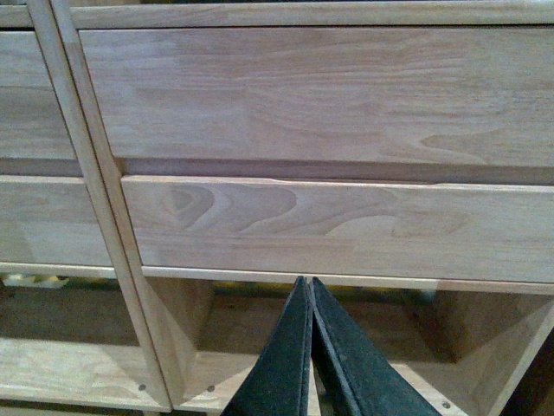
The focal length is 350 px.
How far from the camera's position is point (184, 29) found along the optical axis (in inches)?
12.20

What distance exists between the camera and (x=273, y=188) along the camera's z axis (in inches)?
15.45

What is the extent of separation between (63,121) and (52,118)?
1.2cm

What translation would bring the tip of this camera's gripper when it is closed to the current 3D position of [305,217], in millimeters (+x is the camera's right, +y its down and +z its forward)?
(27, -16, 311)

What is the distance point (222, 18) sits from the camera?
302 mm

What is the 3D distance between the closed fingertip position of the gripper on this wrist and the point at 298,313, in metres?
0.020

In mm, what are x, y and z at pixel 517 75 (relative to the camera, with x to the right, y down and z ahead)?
(220, -124, 311)

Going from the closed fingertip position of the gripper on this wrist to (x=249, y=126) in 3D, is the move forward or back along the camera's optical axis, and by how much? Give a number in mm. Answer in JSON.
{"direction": "forward", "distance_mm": 253}

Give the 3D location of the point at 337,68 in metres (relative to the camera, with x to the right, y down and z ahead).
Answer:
(0.056, -0.132, 0.317)

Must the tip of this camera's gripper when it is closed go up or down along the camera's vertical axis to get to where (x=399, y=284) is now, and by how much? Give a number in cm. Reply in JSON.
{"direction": "down", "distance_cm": 7.4}

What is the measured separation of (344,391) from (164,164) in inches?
14.64

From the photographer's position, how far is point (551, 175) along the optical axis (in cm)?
36.9

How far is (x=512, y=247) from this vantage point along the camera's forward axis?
41.4 centimetres

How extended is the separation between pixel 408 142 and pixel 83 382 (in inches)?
30.26

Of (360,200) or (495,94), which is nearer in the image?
(495,94)

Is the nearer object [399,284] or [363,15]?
[363,15]

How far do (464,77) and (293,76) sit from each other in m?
0.157

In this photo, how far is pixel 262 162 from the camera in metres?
0.382

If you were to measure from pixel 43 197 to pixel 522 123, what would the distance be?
0.544 metres

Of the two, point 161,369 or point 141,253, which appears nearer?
point 141,253

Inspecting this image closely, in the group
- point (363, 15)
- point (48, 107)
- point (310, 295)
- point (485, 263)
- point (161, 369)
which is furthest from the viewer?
point (161, 369)

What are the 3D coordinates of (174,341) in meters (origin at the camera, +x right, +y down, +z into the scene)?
(-0.186, 0.237, 0.624)

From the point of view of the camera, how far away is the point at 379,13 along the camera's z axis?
291 millimetres

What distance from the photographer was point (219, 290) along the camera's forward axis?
0.886m

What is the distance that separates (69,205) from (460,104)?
45.8 centimetres

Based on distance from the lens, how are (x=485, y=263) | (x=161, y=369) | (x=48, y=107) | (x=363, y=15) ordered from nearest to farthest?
(x=363, y=15), (x=48, y=107), (x=485, y=263), (x=161, y=369)

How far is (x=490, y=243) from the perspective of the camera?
0.414 meters
